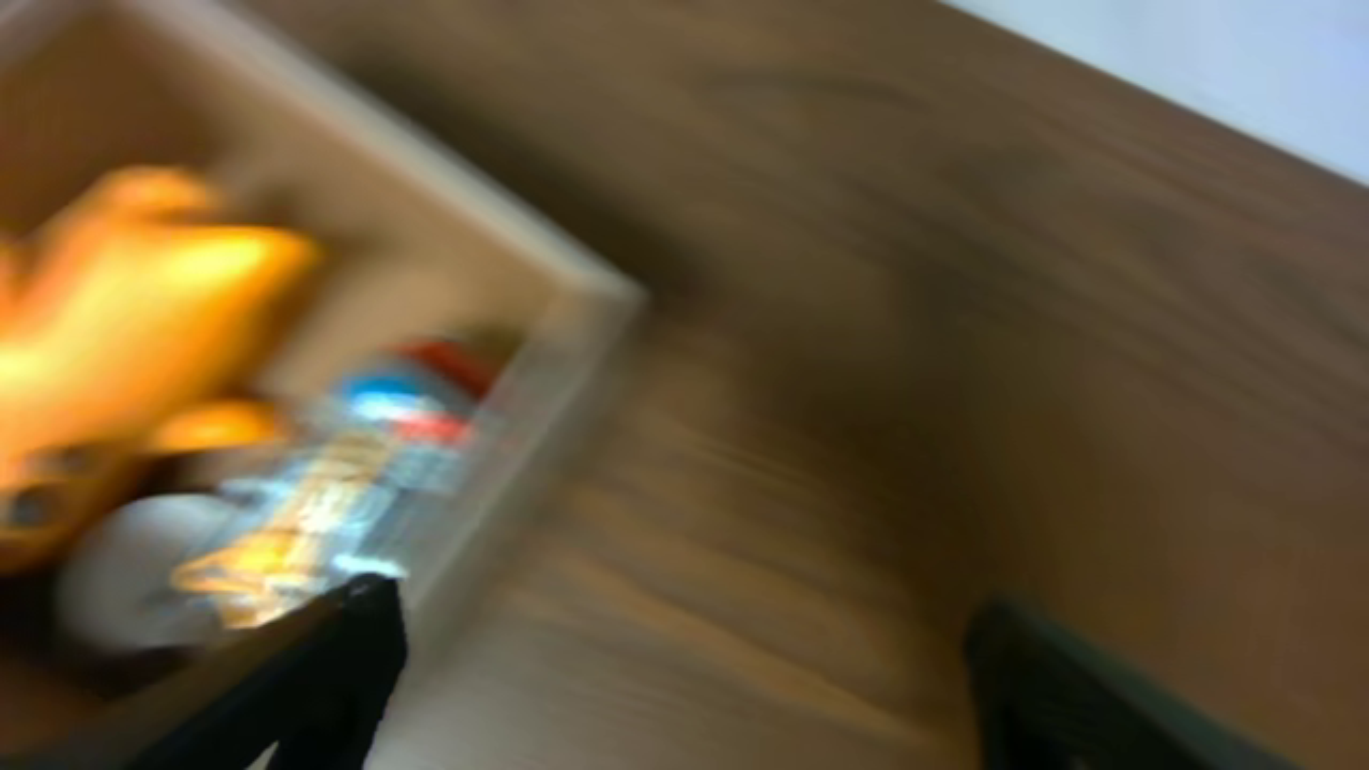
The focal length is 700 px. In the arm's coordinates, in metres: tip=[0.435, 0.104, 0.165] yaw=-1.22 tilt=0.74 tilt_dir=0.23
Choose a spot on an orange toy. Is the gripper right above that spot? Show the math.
Orange toy: pixel (140, 317)
Going straight down, the gripper lands at: (626, 613)
Error right in the image ≈ -0.153 m
Error up in the image ≈ 0.086 m
Image right, in the arm's axes = (cos(yaw), sin(yaw)) = (cos(-1.22), sin(-1.22)) = (0.344, -0.939)
Image up, in the arm's axes = (-sin(yaw), cos(yaw)) = (0.939, 0.344)
Move = error right × image right + error up × image up = -0.153 × (0.344, -0.939) + 0.086 × (0.939, 0.344) = (0.028, 0.173) m
New position = tip + move = (0.435, 0.104) + (0.028, 0.173) = (0.463, 0.277) m
Length of the move = √(0.028² + 0.173²) = 0.175 m
Lined up (within 0.02 m)? 0.175 ≥ 0.02, so no
